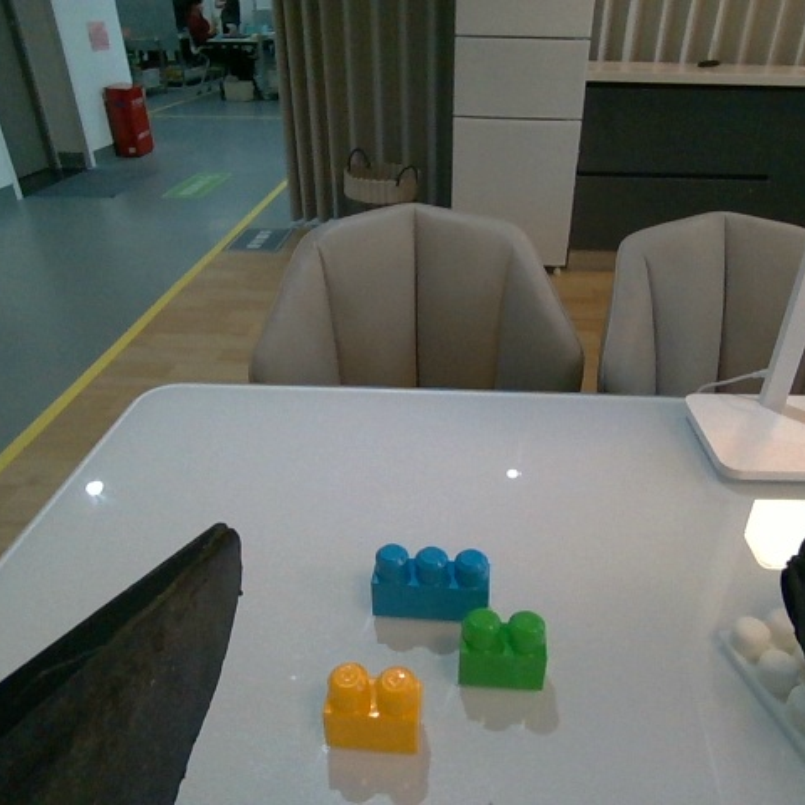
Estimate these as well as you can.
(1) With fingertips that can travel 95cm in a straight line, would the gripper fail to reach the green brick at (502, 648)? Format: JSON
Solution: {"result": false}
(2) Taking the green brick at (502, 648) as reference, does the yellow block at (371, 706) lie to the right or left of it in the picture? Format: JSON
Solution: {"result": "left"}
